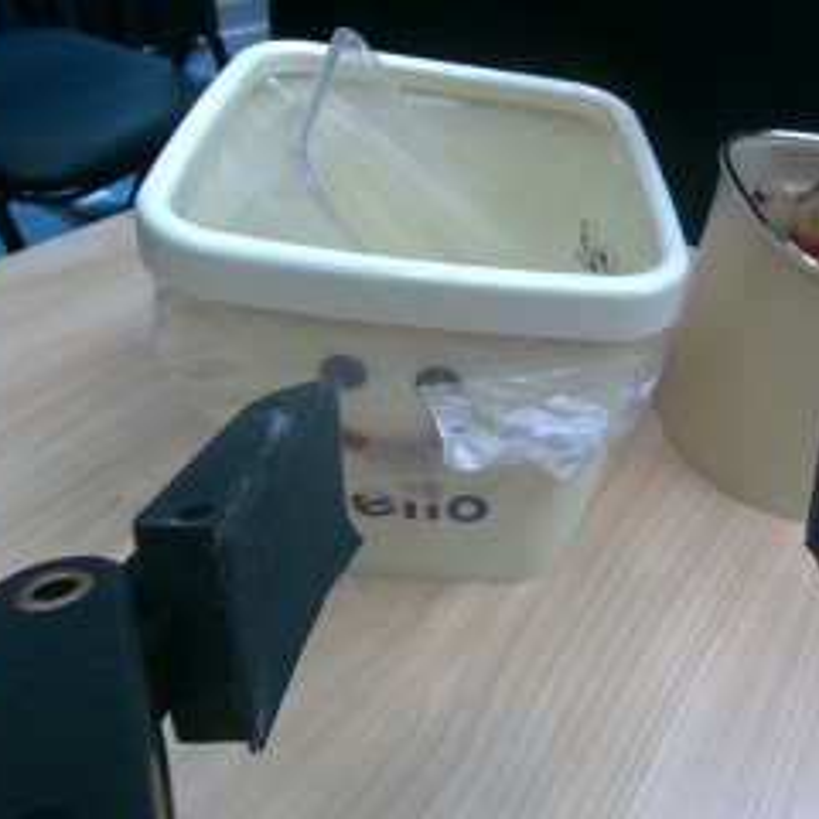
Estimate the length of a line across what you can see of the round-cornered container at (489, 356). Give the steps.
Real span ≈ 20.6 cm
Opposite edges: (364, 572), (437, 62)
Span in pixels = sqrt((437 - 364)^2 + (572 - 62)^2) = 515 px
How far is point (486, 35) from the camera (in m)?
1.371
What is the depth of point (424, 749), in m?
0.245
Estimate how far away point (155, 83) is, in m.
0.992
